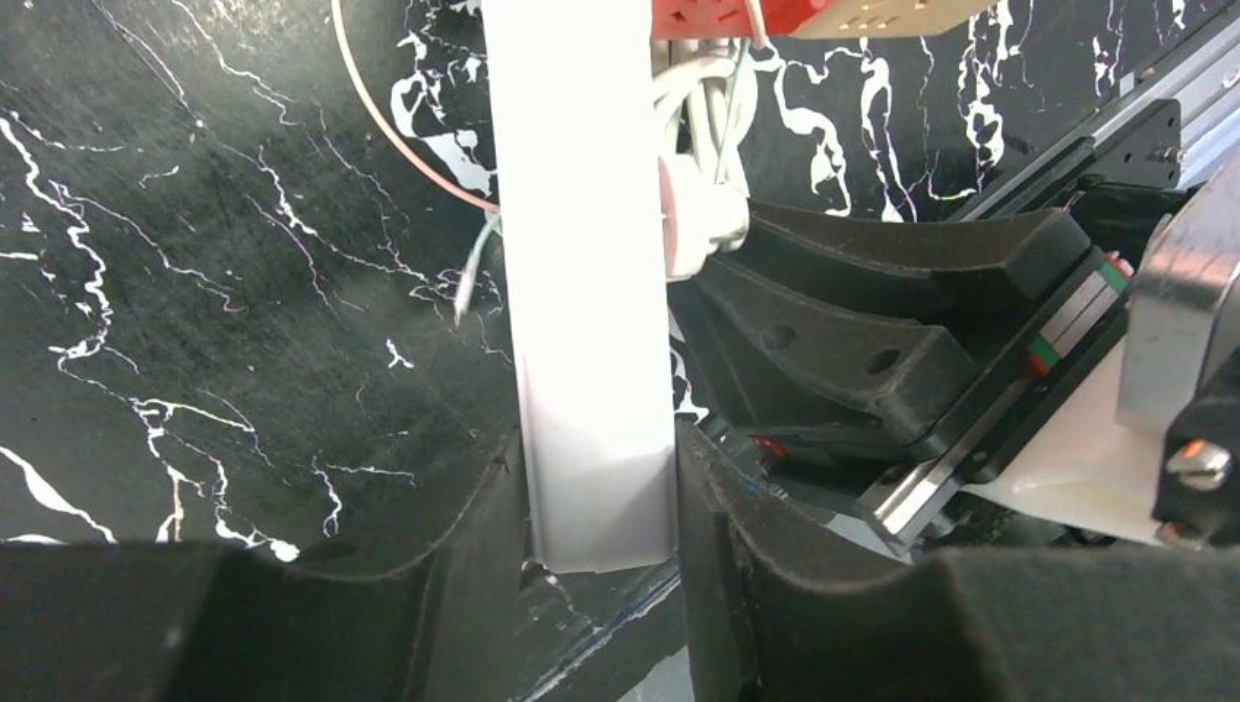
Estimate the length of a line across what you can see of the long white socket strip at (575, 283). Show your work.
Real span ≈ 3.1 cm
Opposite edges: (507, 287), (664, 279)
Span in the image = √((664 − 507)² + (287 − 279)²) = 157 px
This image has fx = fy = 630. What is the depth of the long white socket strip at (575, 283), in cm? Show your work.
Depth = focal length × real span / span in the image = 630 × 3.1 / 157 = 12.4 cm
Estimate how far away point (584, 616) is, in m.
0.365
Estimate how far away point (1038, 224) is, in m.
0.131
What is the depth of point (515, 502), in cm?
11.7
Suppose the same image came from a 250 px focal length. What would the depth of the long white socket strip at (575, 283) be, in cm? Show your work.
Depth = focal length × real span / span in the image = 250 × 3.1 / 157 = 4.9 cm
